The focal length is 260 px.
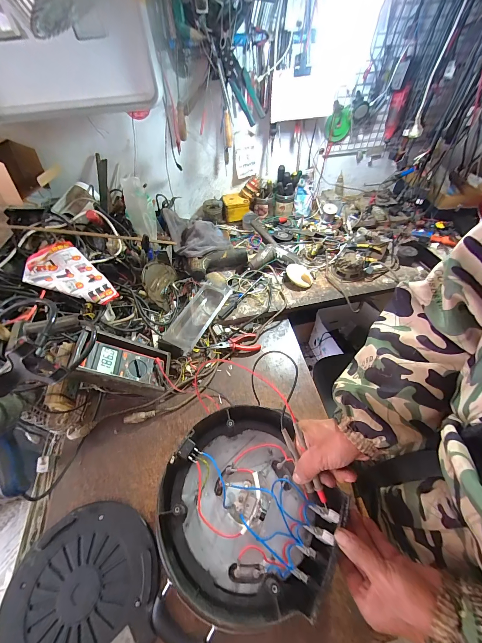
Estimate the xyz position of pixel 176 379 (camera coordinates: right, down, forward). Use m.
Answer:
(-0.163, 0.148, 0.667)

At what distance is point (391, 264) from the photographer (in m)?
0.899

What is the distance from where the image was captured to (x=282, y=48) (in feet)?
2.527

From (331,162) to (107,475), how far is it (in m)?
1.255

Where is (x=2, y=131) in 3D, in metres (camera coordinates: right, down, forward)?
(-0.678, -0.538, 0.743)

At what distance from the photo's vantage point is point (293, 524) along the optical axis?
0.365 m

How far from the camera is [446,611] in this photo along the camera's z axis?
0.811 ft

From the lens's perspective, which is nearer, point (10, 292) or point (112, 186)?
point (10, 292)

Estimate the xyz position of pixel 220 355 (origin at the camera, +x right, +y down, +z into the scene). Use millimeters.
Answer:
(-54, 90, 702)

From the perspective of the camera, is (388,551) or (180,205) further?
(180,205)

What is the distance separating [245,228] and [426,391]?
0.882 m

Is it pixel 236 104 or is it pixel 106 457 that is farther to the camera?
pixel 236 104

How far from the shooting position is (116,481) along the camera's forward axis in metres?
0.523

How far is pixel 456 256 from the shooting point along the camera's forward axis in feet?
0.966

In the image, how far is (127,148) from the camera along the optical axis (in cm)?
87.2

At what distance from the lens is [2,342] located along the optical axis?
445 mm

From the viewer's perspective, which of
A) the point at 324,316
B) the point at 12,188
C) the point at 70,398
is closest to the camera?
the point at 70,398

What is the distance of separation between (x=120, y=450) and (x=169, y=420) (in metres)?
0.114

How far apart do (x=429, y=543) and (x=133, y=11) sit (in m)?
1.117

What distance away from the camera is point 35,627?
1.286ft

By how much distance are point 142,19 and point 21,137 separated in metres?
0.468

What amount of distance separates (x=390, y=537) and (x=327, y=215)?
950mm

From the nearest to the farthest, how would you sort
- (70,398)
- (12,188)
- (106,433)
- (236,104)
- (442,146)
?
1. (70,398)
2. (106,433)
3. (12,188)
4. (236,104)
5. (442,146)
